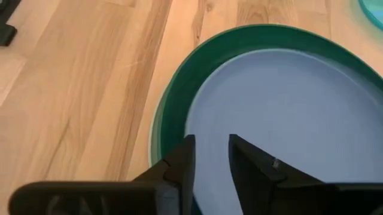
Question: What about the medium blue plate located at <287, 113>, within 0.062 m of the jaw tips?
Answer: no

